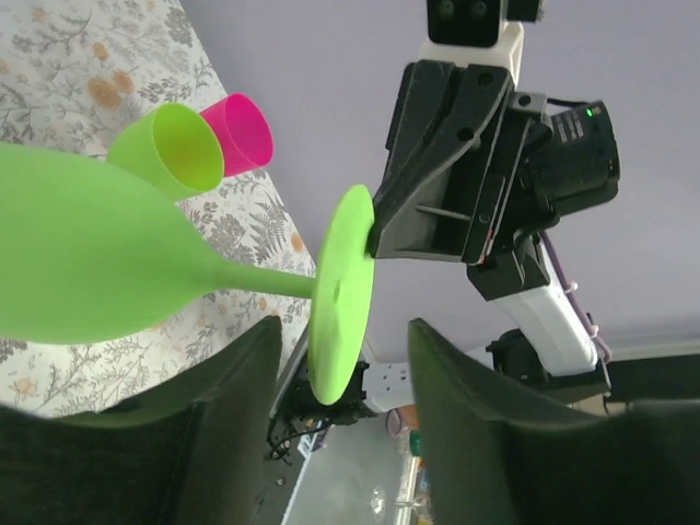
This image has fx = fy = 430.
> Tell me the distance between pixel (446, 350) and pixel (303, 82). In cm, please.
72.9 cm
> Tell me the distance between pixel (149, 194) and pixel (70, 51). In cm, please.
45.5 cm
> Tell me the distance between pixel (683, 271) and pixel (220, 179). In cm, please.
80.0 cm
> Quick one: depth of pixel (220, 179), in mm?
410 mm
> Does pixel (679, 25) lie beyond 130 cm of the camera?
no
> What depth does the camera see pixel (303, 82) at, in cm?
74.0 cm
